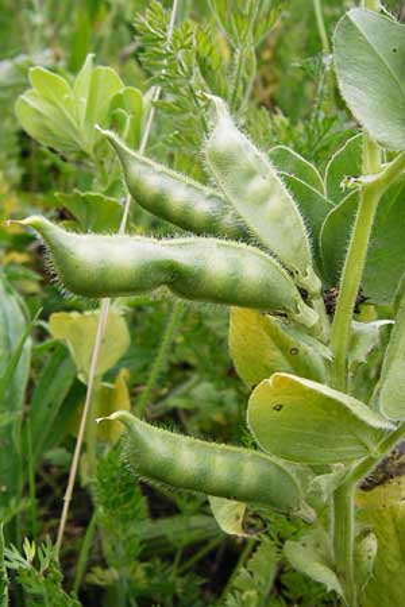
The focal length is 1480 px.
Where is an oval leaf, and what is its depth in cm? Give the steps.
Location: (312, 421)
Edges: (249, 406), (381, 439)
Size in pixels = sqrt((381 - 249)^2 + (439 - 406)^2) = 136 px
Physical size: about 2.0 cm
Distance = focal length * physical size / size in pixels = 1480 * 2.0 / 136 = 21.8 cm
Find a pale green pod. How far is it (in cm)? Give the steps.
Location: (173, 270)
Edges: (22, 221), (316, 316)
Size in pixels = sqrt((316 - 22)^2 + (316 - 221)^2) = 309 px
Physical size: about 4.5 cm
Distance = focal length * physical size / size in pixels = 1480 * 4.5 / 309 = 21.6 cm
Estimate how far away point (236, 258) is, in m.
0.22
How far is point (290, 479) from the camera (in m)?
0.23
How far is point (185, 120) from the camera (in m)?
0.29
